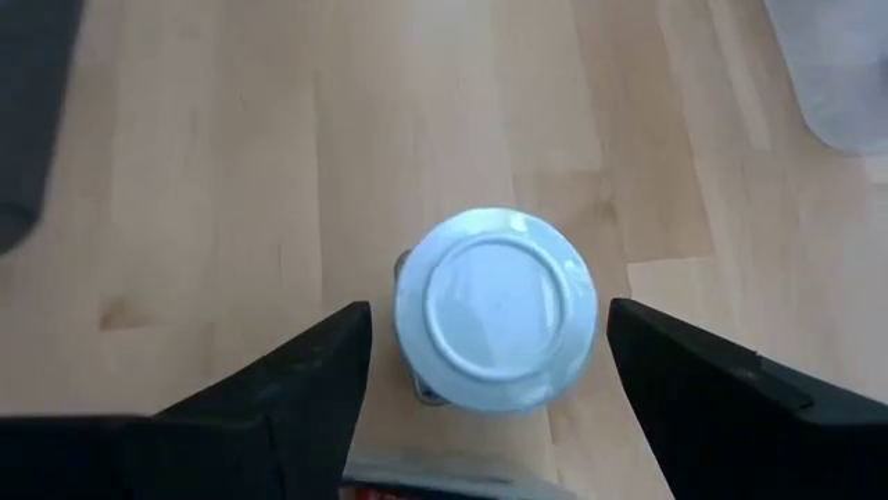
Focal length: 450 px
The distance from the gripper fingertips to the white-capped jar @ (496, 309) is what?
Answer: 1.3 centimetres
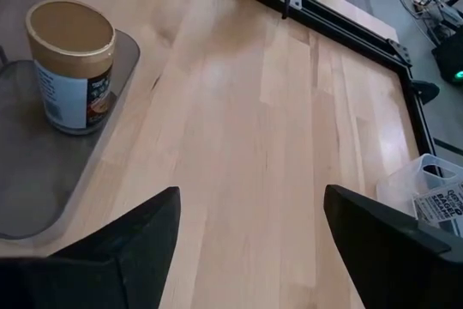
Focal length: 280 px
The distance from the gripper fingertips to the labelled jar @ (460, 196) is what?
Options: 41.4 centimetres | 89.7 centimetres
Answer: 41.4 centimetres
